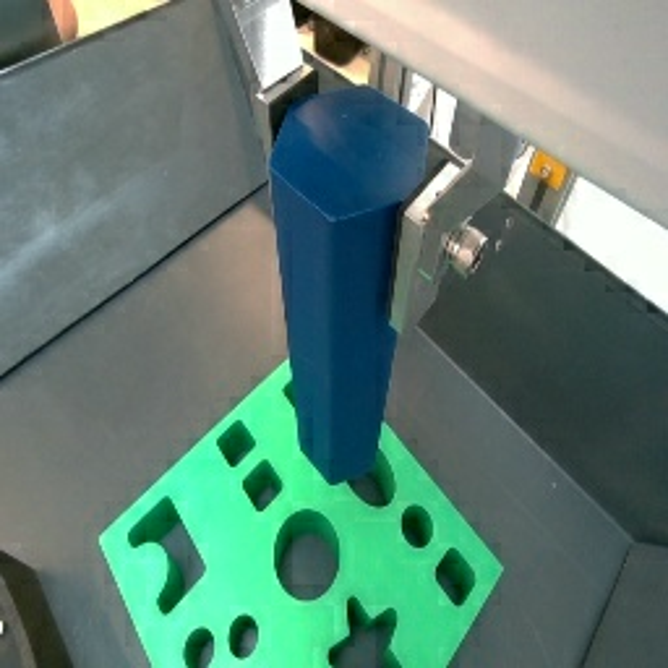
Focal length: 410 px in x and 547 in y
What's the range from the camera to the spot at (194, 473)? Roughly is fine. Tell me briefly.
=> Roughly 35 cm from the viewpoint.
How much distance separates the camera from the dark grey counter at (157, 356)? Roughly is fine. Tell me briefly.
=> It's roughly 46 cm from the lens.
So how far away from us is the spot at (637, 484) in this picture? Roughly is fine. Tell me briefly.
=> It's roughly 36 cm from the lens.
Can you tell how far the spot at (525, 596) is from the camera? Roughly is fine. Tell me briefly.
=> Estimated at 36 cm.
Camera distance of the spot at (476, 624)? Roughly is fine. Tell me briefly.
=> 35 cm.
